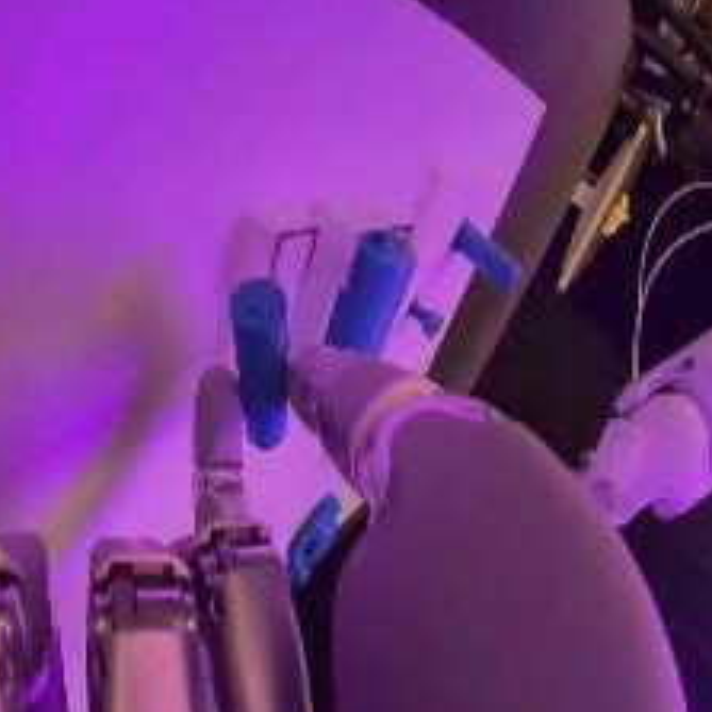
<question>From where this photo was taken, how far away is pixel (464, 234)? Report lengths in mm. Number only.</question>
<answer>262</answer>
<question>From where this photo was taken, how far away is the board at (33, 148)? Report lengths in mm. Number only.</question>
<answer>69</answer>
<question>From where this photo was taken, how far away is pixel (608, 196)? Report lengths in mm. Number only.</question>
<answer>1531</answer>
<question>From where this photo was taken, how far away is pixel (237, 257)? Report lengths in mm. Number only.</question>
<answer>135</answer>
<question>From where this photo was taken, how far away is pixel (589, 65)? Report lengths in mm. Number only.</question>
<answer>368</answer>
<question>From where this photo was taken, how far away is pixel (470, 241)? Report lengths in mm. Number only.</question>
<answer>261</answer>
